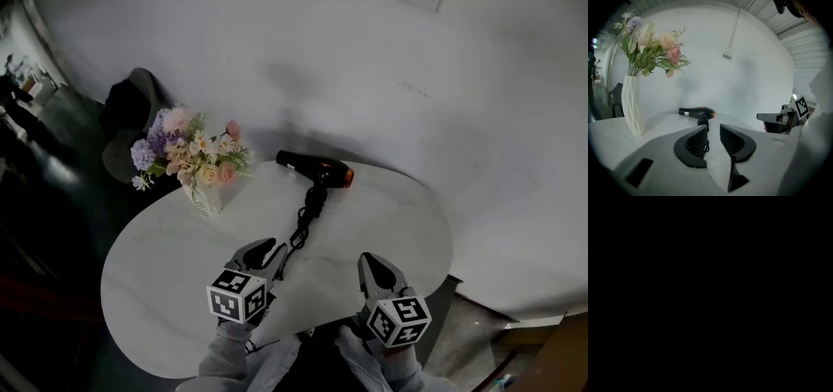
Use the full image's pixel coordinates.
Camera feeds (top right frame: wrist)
1. What's the distance to the hair dryer located at (699, 112) from the camera position?
35.0 cm
2. What is the longest dimension of the hair dryer located at (699, 112)?
24.1 cm
3. Not the length, the width: how wide is the hair dryer located at (699, 112)?
6.8 cm
